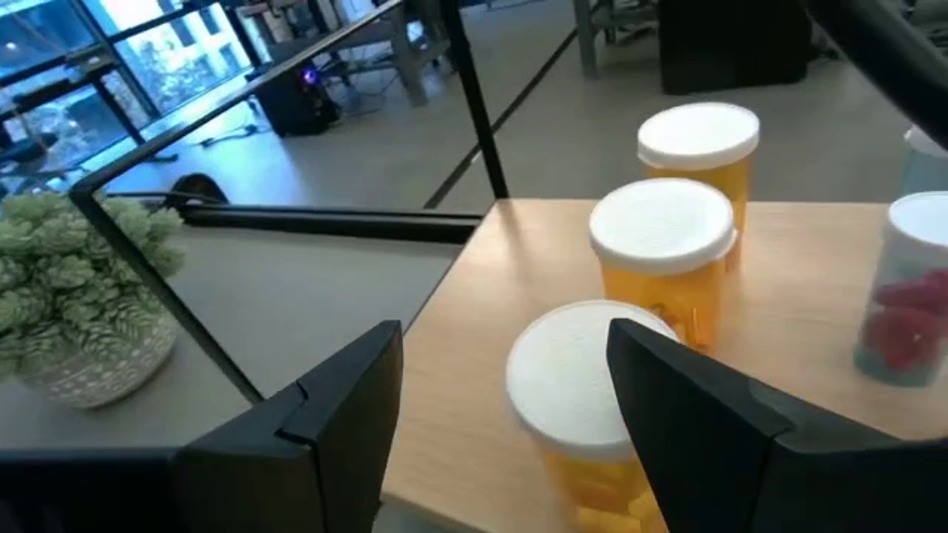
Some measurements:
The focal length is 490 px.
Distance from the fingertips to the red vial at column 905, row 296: 12.5 cm.
